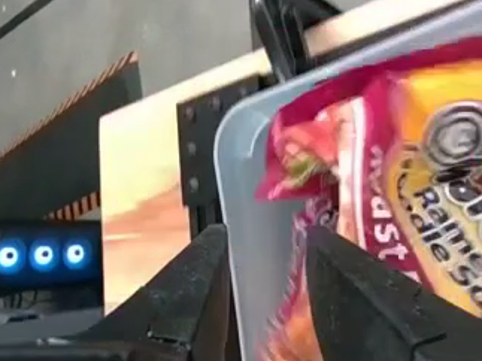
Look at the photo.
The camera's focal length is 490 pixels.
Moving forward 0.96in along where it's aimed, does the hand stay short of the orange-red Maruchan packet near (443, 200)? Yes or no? yes
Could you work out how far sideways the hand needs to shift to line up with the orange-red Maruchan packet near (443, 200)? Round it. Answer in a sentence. Measured sideways from the fingers, the position of the orange-red Maruchan packet near (443, 200) is 6cm right.
